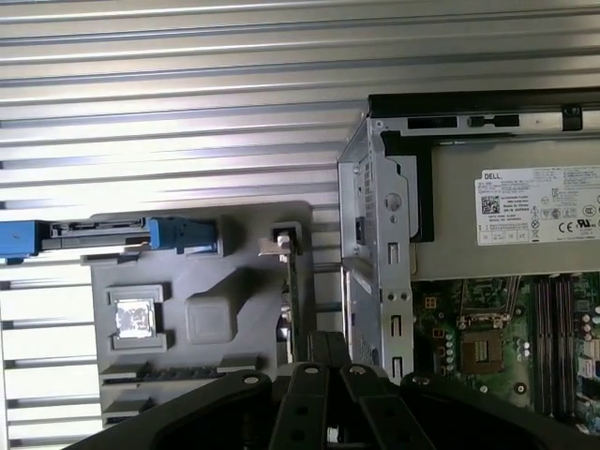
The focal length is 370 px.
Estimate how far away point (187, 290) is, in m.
0.356
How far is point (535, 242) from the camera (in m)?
0.208
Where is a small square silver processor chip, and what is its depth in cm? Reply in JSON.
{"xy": [134, 316], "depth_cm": 34.6}
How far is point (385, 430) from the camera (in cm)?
8.0
